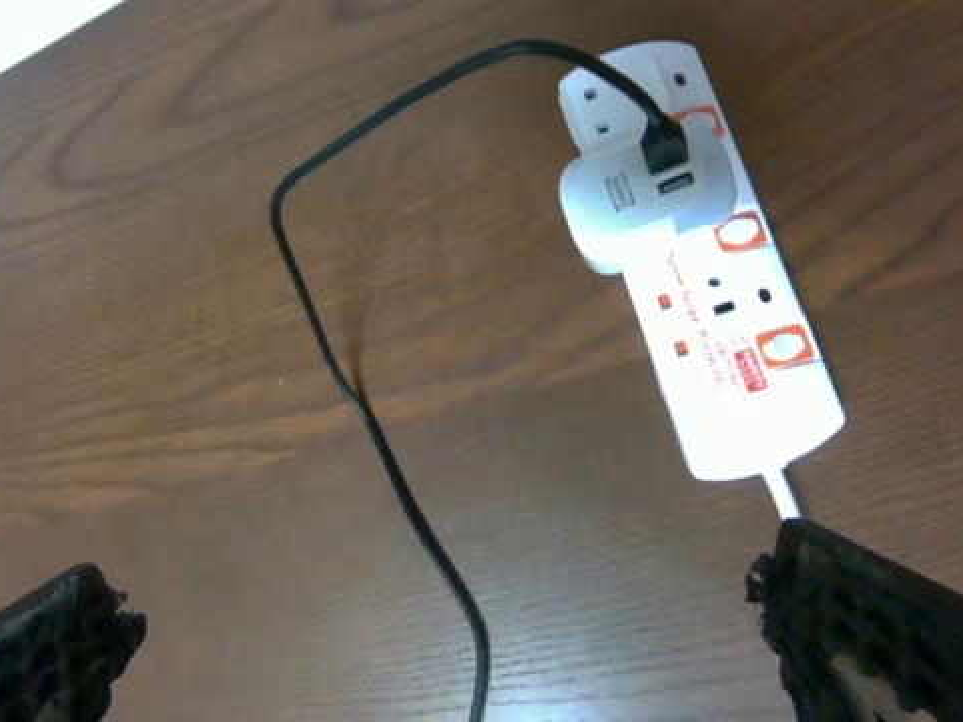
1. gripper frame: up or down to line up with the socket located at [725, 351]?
down
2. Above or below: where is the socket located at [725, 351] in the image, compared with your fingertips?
above
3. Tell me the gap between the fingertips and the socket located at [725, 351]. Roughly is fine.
0.23 metres
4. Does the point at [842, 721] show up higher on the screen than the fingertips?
no
